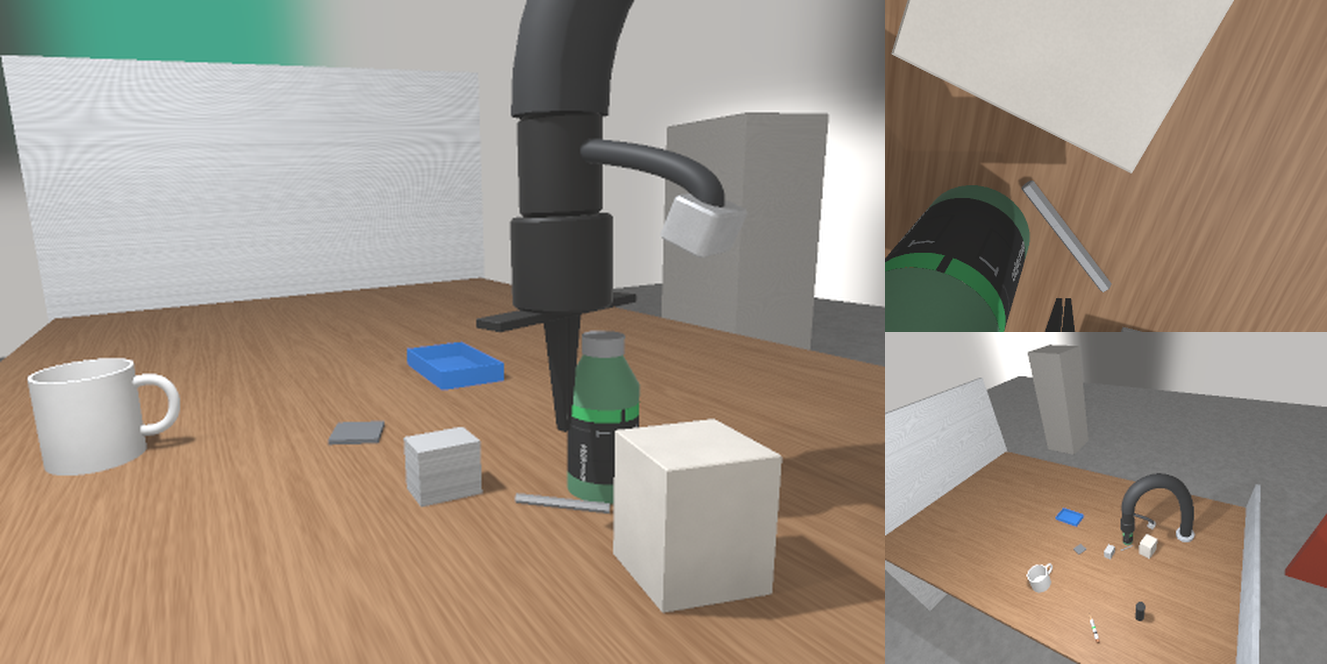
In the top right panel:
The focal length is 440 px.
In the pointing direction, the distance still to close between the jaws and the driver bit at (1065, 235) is 2.1 inches.
